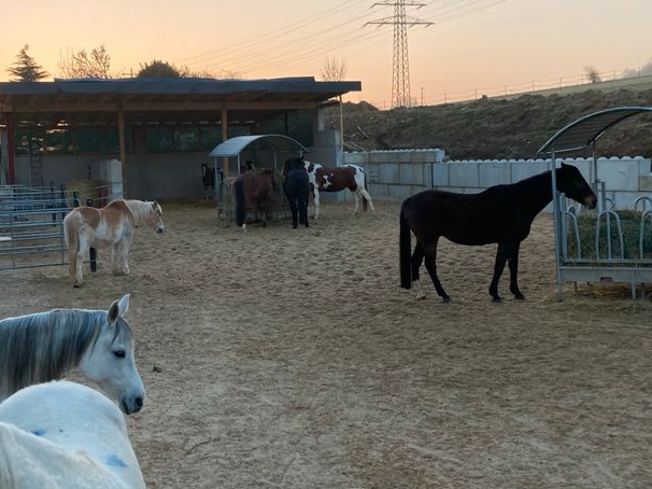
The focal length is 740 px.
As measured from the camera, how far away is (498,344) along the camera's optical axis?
7.25 metres

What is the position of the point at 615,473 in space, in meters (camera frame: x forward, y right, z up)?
(4.35, 1.64, -1.30)

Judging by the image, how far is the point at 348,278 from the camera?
10.6 meters

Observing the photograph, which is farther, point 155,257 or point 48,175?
point 48,175

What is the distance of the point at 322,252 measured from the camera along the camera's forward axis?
12.8 metres

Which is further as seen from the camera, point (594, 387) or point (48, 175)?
point (48, 175)

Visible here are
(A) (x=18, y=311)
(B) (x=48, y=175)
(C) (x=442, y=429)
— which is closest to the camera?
(C) (x=442, y=429)

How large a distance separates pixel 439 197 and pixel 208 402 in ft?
14.9

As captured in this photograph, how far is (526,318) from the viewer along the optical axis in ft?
26.9

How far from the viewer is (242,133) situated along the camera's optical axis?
25.9m

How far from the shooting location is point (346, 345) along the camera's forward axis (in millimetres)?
7335

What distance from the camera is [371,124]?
38375 millimetres

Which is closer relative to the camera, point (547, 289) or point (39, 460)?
point (39, 460)

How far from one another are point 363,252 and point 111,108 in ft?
37.1

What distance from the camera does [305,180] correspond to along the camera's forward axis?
16153 millimetres

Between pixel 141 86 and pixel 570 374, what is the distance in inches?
607

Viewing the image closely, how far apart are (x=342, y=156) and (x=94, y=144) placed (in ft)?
25.8

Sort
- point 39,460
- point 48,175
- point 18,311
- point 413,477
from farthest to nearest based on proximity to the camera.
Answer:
point 48,175 → point 18,311 → point 413,477 → point 39,460

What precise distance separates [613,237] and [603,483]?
5.30m

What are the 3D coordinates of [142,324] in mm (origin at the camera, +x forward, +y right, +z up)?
(8099, -2036, -889)

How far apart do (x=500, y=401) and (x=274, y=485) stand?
7.03 feet

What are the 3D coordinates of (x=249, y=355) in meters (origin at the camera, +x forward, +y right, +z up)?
(7.00, -0.73, -1.05)

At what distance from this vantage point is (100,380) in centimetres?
360
